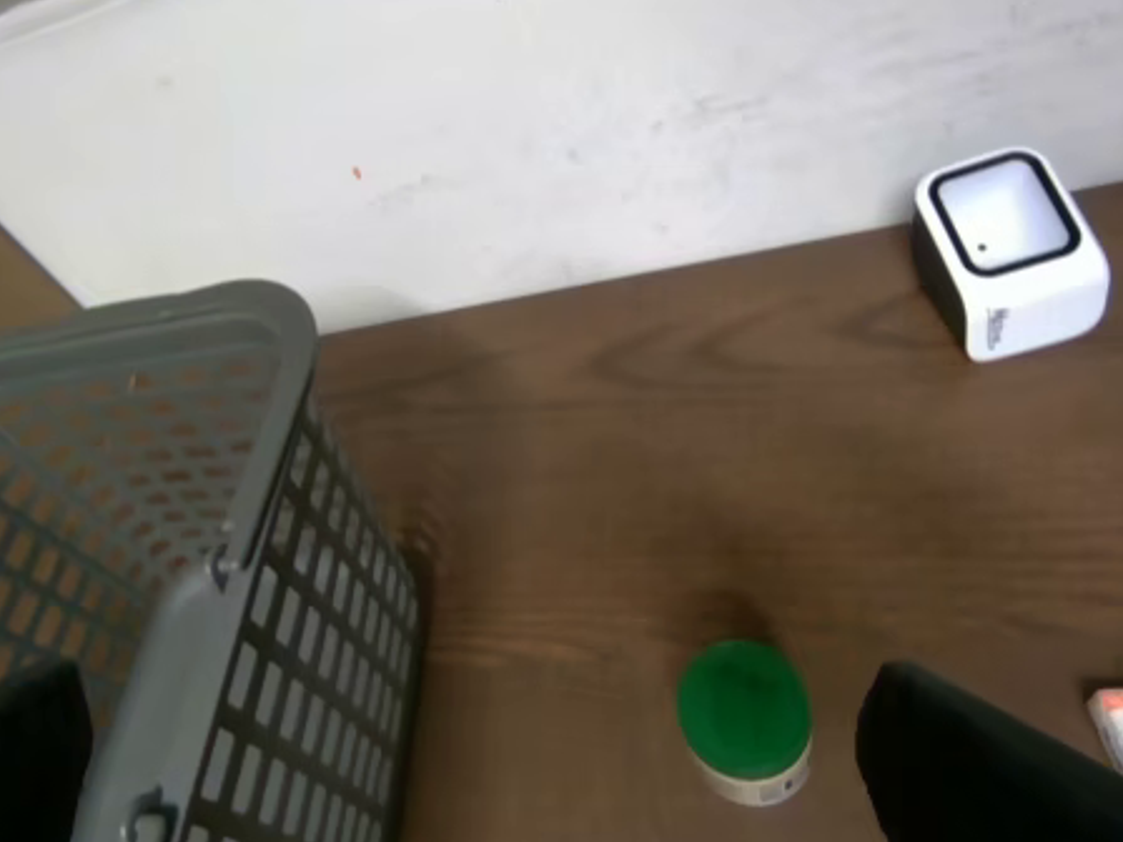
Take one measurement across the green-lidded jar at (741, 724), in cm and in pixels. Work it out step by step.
True size ≈ 6.4 cm
Edge pixels: (680, 724), (810, 724)
Apparent size = 810 - 680 = 130 px
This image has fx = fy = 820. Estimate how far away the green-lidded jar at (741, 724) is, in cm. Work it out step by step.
Distance = focal length * true size / apparent size = 820 * 6.4 / 130 = 40.4 cm
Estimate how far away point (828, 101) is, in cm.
58.3
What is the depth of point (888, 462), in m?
0.55
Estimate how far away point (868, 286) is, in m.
0.63
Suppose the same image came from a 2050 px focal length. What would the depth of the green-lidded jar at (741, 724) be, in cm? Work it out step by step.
Distance = focal length * true size / apparent size = 2050 * 6.4 / 130 = 100.9 cm
